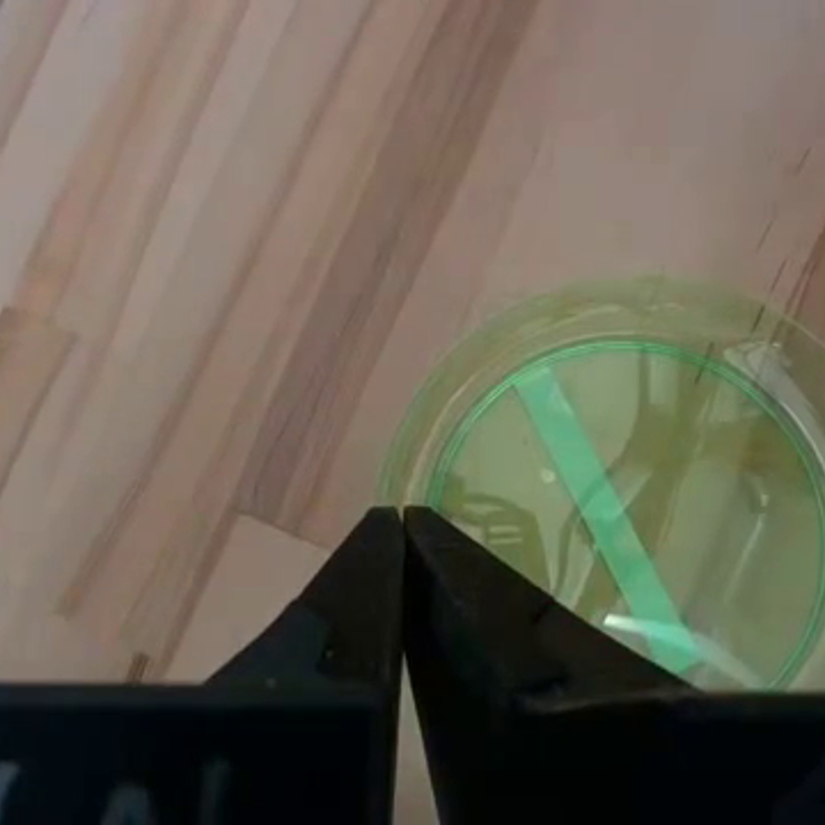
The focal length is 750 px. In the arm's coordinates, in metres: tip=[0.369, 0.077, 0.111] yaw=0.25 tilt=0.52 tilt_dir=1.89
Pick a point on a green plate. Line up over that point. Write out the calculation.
Green plate: pixel (681, 496)
Where the gripper would land: (394, 549)
Error right in the image ≈ 0.089 m
Error up in the image ≈ 0.016 m
Image right, in the arm's axes = (cos(yaw), sin(yaw)) = (cos(0.25), sin(0.25)) = (0.969, 0.247)
Image up, in the arm's axes = (-sin(yaw), cos(yaw)) = (-0.247, 0.969)
Move = error right · image right + error up · image up = 0.089 · (0.969, 0.247) + 0.016 · (-0.247, 0.969) = (0.082, 0.037) m
Target = tip + move = (0.369, 0.077) + (0.082, 0.037) = (0.451, 0.114) m
Distance to move = √(0.082² + 0.037²) = 0.090 m
Lined up already (within 0.02 m)? 0.090 ≥ 0.02, so no
